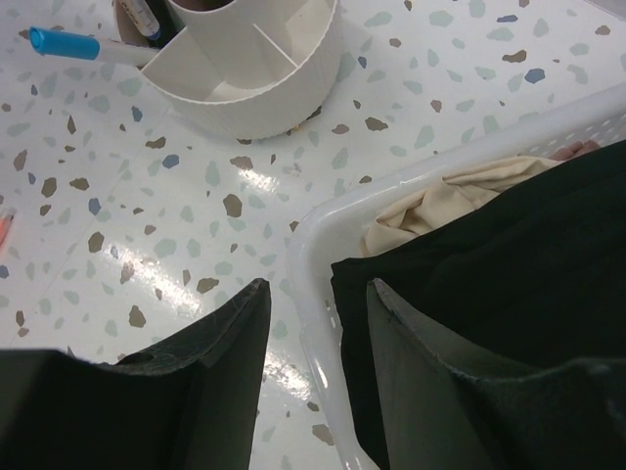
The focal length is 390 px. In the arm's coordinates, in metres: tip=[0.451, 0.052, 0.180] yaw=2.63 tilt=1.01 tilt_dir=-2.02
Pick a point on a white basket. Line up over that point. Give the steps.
White basket: at (327, 237)
Going straight down, the gripper lands at: (331, 288)
Error right in the image ~ -0.002 m
Error up in the image ~ 0.028 m
Image right, in the arm's axes = (cos(yaw), sin(yaw)) = (cos(2.63), sin(2.63)) = (-0.872, 0.490)
Image up, in the arm's axes = (-sin(yaw), cos(yaw)) = (-0.490, -0.872)
Move = error right * image right + error up * image up = -0.002 * (-0.872, 0.490) + 0.028 * (-0.490, -0.872) = (-0.012, -0.025) m
Target = tip + move = (0.451, 0.052) + (-0.012, -0.025) = (0.439, 0.027) m
Length of the move = sqrt((-0.012)**2 + (-0.025)**2) = 0.028 m
Already lined up (within 0.02 m)? 0.028 >= 0.02, so no
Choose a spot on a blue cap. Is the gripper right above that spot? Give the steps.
Blue cap: at (46, 41)
Going straight down, the gripper lands at: (331, 288)
Error right in the image ~ -0.138 m
Error up in the image ~ 0.122 m
Image right, in the arm's axes = (cos(yaw), sin(yaw)) = (cos(2.63), sin(2.63)) = (-0.872, 0.490)
Image up, in the arm's axes = (-sin(yaw), cos(yaw)) = (-0.490, -0.872)
Move = error right * image right + error up * image up = -0.138 * (-0.872, 0.490) + 0.122 * (-0.490, -0.872) = (0.061, -0.174) m
Target = tip + move = (0.451, 0.052) + (0.061, -0.174) = (0.512, -0.122) m
Length of the move = sqrt(0.061**2 + (-0.174)**2) = 0.184 m
Lined up (within 0.02 m)? 0.184 >= 0.02, so no
